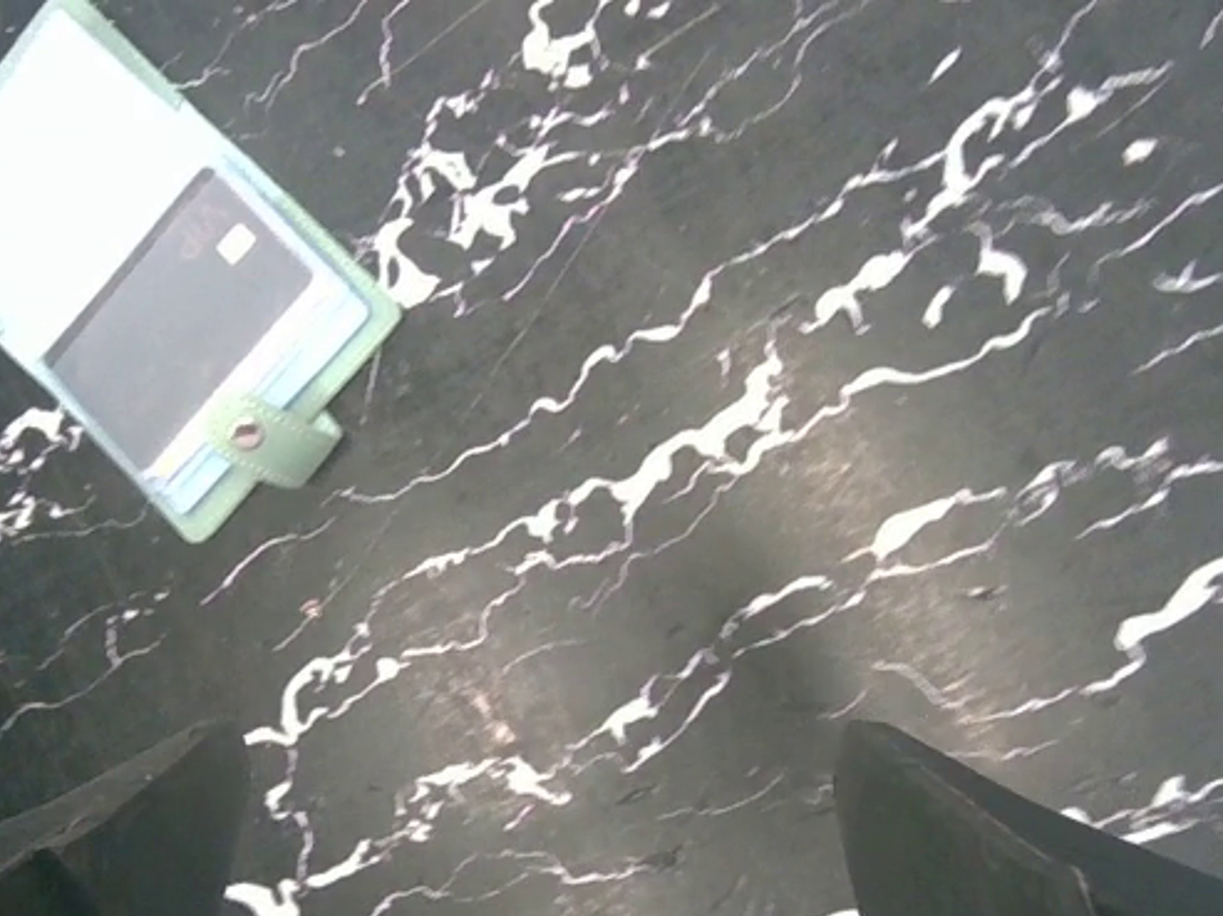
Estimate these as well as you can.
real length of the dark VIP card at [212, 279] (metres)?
around 0.084 metres
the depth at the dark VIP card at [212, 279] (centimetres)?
around 34.1 centimetres
